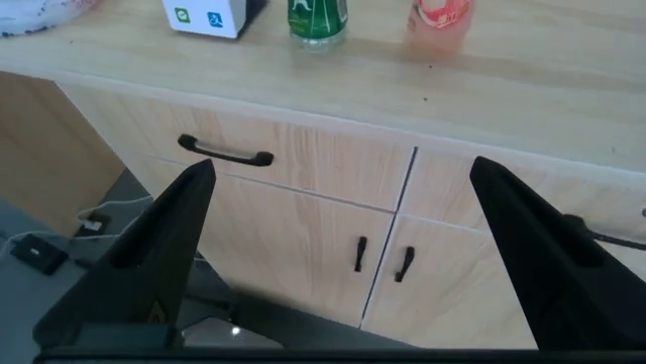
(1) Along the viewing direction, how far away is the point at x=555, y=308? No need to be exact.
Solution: Around 8 cm.
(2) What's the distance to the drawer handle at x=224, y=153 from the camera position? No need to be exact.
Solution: The depth is 48 cm.
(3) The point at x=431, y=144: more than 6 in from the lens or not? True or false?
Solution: True
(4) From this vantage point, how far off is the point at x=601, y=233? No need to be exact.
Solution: 43 cm from the camera.
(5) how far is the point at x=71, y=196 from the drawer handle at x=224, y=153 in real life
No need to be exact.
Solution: Somewhere around 128 cm.
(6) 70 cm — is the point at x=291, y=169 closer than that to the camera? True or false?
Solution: True
